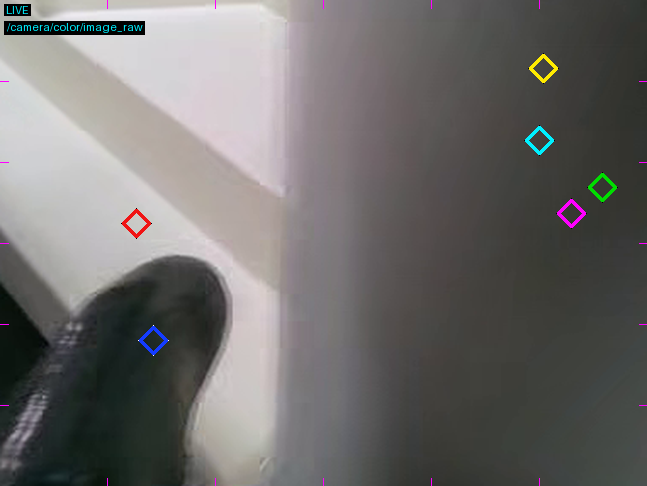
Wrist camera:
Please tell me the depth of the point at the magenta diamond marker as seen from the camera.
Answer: roughly 3.1 in
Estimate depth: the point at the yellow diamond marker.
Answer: roughly 2.4 in
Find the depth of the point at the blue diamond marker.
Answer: roughly 3.0 in
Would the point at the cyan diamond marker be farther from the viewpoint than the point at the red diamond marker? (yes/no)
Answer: no
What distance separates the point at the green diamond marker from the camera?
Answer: roughly 3.1 in
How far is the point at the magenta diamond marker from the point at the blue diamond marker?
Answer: roughly 1.9 in
